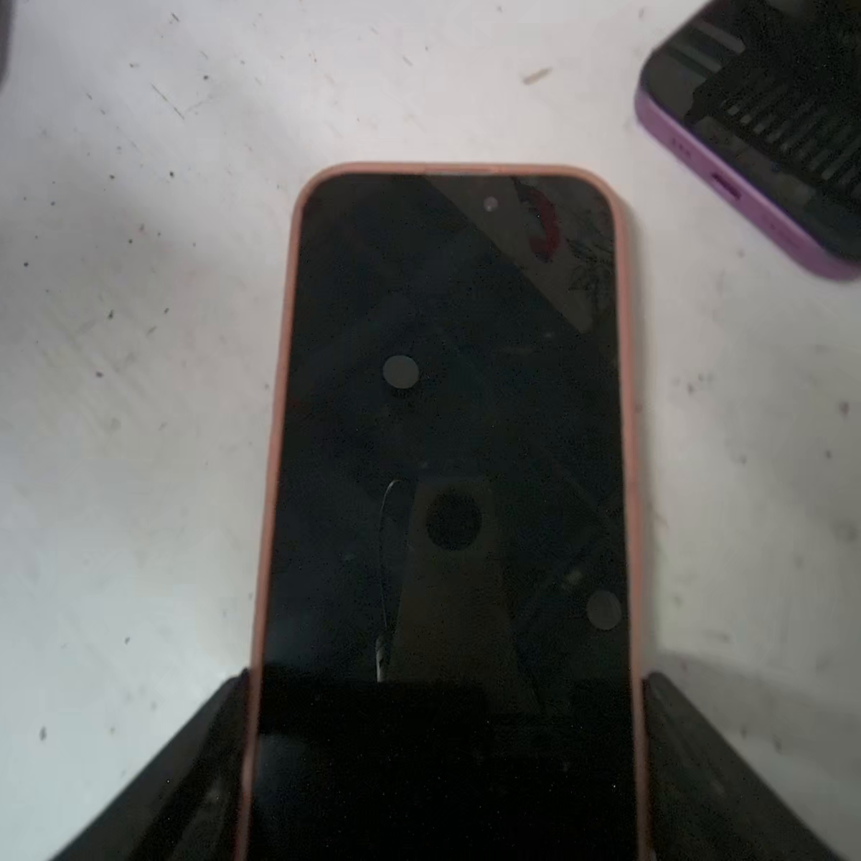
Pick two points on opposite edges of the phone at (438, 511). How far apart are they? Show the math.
Physical span ~ 7.5 cm
Endpoints: (263, 511), (643, 511)
Span in pixels = 643 - 263 = 380 px
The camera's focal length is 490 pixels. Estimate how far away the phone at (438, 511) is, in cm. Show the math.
Distance = focal length * physical span / span in pixels = 490 * 7.5 / 380 = 9.7 cm
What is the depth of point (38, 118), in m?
0.145
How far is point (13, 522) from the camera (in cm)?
12.1
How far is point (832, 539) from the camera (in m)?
0.100
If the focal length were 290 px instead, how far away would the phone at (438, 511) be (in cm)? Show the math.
Distance = focal length * physical span / span in pixels = 290 * 7.5 / 380 = 5.7 cm
